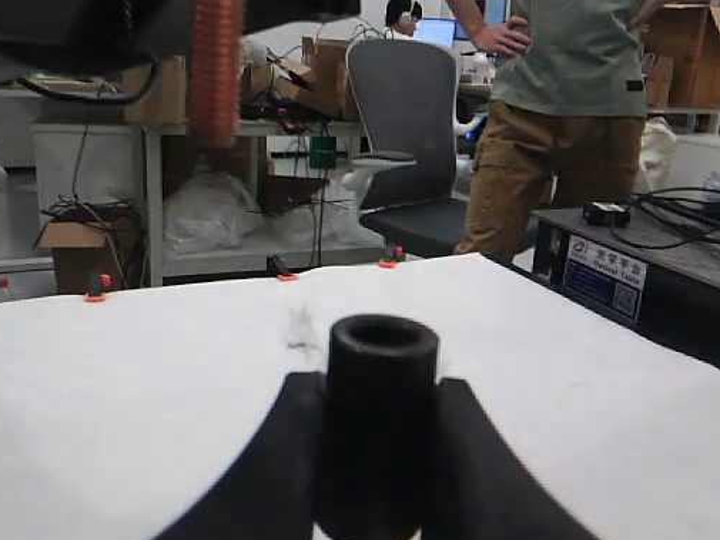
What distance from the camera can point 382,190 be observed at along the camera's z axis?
108.24 inches

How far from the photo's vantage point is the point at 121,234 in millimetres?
2628

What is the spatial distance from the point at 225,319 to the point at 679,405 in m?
0.41

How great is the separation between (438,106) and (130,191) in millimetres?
1351

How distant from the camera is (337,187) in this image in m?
3.24

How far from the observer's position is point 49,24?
0.15m

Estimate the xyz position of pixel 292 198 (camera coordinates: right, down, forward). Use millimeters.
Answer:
(-317, -338, 3348)

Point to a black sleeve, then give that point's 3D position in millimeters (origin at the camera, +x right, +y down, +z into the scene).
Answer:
[378,423], at (3, 24, 110)

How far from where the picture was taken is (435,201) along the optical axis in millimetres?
2904

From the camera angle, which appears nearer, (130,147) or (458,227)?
(458,227)

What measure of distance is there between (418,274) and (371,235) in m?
2.22

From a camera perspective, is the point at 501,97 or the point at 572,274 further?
the point at 501,97

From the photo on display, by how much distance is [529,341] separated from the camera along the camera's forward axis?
0.68 metres

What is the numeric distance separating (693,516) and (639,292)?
41.5 centimetres

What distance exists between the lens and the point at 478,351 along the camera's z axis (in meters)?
0.65

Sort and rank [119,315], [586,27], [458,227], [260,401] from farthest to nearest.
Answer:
[458,227]
[586,27]
[119,315]
[260,401]

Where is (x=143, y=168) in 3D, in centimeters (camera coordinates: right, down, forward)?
(-82.3, -38.5, 270.8)

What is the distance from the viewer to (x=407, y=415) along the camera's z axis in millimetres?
110
